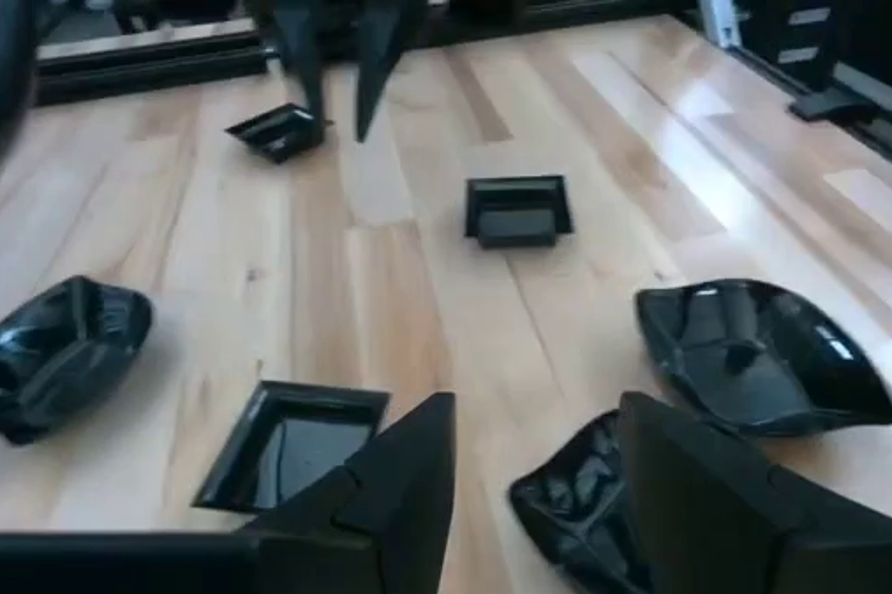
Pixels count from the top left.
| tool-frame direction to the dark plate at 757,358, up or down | down |
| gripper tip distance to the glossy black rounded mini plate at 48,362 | 25.6 cm |
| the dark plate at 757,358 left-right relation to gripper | right |
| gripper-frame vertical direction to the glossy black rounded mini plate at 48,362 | down |
